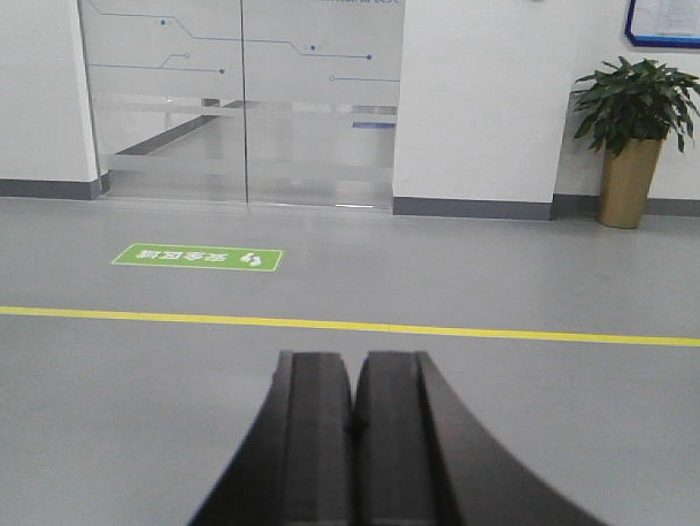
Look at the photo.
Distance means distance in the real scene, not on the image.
pixel (551,159) distance from pixel (605,137) ... 0.30 m
pixel (166,35) distance from pixel (315,213) ... 1.32 m
pixel (320,425) distance from pixel (527,208) ... 3.45 m
viewer distance to pixel (166,35) ... 3.19 m
camera range to pixel (320,425) ... 0.10 m
pixel (527,208) or pixel (460,274) in front ... pixel (460,274)
